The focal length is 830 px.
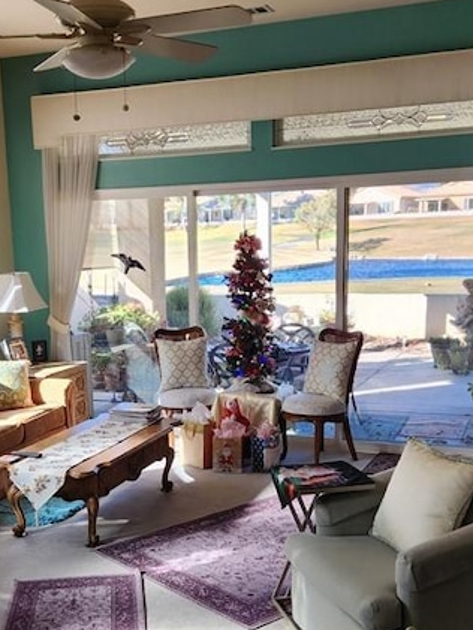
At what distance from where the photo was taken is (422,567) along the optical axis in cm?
281

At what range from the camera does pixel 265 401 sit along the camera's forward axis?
588 centimetres

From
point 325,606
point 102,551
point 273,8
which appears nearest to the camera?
point 325,606

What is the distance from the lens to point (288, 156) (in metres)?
6.45

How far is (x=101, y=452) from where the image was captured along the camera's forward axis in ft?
15.4

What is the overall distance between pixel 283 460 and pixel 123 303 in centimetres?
203

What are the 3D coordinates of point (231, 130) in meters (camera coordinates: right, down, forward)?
(-0.05, -1.42, 6.66)

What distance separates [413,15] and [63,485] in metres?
3.98

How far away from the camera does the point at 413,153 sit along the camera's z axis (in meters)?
6.15

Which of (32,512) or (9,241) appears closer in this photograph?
(32,512)

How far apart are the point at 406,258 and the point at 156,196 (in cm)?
205

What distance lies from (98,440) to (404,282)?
8.76 feet

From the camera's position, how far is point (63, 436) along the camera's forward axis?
509 cm

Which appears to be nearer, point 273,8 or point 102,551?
point 102,551

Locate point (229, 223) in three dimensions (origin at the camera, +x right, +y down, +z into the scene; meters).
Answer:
(-0.06, -0.72, 6.71)

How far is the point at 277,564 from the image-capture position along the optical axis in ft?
13.9

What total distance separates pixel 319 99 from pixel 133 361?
8.60 feet

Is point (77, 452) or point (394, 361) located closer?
point (77, 452)

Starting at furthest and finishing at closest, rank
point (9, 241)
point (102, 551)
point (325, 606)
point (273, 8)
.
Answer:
point (9, 241)
point (273, 8)
point (102, 551)
point (325, 606)

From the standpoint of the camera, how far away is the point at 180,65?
6.53 meters

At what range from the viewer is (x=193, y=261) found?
6.83 m

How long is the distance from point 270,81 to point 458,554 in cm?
428

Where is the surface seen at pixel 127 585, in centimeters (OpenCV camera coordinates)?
(-53, 134, 398)
